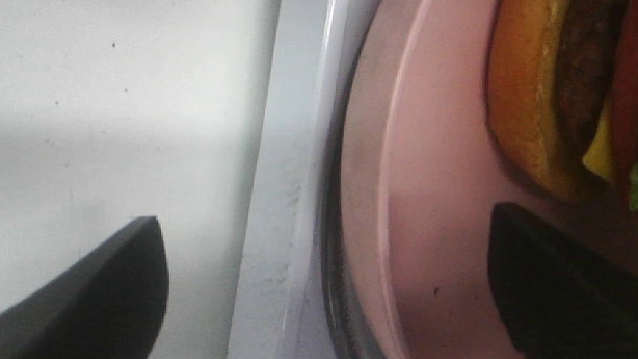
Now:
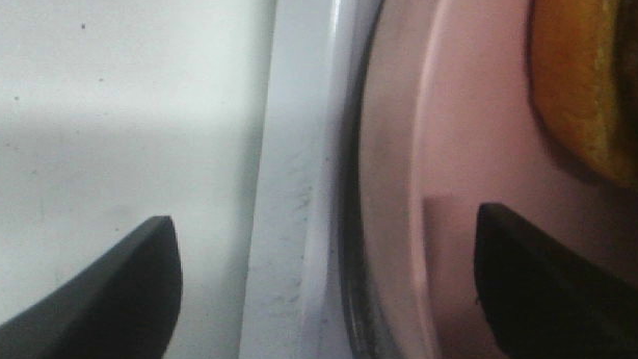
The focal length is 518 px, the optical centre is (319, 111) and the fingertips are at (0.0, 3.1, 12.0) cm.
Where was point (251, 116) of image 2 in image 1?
[250, 125]
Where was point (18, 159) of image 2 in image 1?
[54, 154]
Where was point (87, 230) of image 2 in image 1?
[108, 217]
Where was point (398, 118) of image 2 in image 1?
[372, 133]
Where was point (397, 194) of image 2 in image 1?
[370, 194]
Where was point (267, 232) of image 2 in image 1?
[260, 224]
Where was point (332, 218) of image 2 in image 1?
[317, 214]
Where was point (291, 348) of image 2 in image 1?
[277, 322]
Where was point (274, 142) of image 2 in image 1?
[270, 149]
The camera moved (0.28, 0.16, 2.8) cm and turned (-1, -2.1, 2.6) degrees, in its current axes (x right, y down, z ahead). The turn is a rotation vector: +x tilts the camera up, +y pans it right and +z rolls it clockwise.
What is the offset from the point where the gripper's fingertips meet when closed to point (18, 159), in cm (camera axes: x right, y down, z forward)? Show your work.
In image 1: (54, 154)
Lens distortion: small
With the camera's turn undone = (54, 154) rotated by (1, 2.1, -2.6) degrees = (80, 156)
Parallax in x = 80 − 18 = 62 px
Pixels from centre = 80 − 319 = -239 px
Depth = (focal length × move right − pixels from centre × move ahead) / parallax = (518 × 0.28 − (-239) × 2.8) / 62 = (145.04 − (-669.2)) / 62 = 814.24 / 62 = 13.1 cm
Right of the camera = (x − centre x) × depth / focal length = (18 − 319) × 13.1 / 518 = -7.6 cm
Down from the camera = (y − centre y) × depth / focal length = (159 − 111) × 13.1 / 518 = 1.2 cm
From the fingertips = (right, down, depth) − fingertips = (-7.6, 1.2, 13.1) − (0.0, 3.1, 12.0) = (-7.6, -1.9, 1.1) cm
Would the fingertips close on that exact spot? no
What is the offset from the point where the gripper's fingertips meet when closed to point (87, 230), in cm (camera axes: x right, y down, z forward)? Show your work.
In image 1: (108, 217)
Lens distortion: small
With the camera's turn undone = (108, 217) rotated by (1, 2.1, -2.6) degrees = (135, 215)
Parallax in x = 135 − 87 = 48 px
Pixels from centre = 135 − 319 = -184 px
Depth = (focal length × move right − pixels from centre × move ahead) / parallax = (518 × 0.28 − (-184) × 2.8) / 48 = (145.04 − (-515.2)) / 48 = 660.24 / 48 = 13.8 cm
Right of the camera = (x − centre x) × depth / focal length = (87 − 319) × 13.8 / 518 = -6.2 cm
Down from the camera = (y − centre y) × depth / focal length = (230 − 111) × 13.8 / 518 = 3.2 cm
From the fingertips = (right, down, depth) − fingertips = (-6.2, 3.2, 13.8) − (0.0, 3.1, 12.0) = (-6.2, 0.1, 1.8) cm
Would the fingertips close on that exact spot? no
